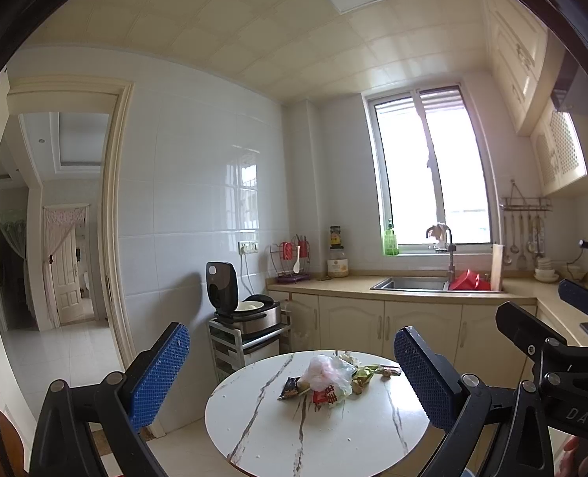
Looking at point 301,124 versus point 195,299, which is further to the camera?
point 301,124

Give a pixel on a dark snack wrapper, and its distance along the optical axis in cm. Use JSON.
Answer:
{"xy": [289, 389], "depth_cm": 51.9}

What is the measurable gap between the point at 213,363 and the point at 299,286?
0.75 m

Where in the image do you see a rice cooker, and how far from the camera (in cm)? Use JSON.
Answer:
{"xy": [247, 308], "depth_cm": 130.1}

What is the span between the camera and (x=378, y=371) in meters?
0.57

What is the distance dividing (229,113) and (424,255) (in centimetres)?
171.4

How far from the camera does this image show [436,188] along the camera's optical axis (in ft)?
5.39

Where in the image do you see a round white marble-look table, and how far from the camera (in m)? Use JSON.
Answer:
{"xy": [290, 446], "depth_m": 0.319}

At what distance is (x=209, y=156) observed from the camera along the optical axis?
4.788 ft

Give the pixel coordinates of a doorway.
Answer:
[58, 226]

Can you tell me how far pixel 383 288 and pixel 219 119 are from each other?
5.006 feet

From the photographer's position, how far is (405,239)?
5.876ft

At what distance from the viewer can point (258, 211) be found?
1.76 metres

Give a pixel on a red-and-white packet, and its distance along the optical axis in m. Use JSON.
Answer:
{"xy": [326, 395], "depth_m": 0.478}

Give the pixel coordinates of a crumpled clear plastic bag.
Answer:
(323, 371)

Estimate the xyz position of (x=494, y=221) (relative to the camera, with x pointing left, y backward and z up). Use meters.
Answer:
(-1.410, -1.341, 0.153)

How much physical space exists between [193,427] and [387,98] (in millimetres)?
2873

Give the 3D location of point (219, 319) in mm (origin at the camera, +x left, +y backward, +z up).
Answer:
(409, -1275, -441)

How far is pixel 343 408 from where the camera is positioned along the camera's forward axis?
1.405 feet

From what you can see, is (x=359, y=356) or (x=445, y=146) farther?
(x=445, y=146)

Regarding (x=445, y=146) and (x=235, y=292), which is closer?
(x=235, y=292)

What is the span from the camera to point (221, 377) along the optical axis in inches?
50.86

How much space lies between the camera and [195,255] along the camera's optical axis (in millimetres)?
1333
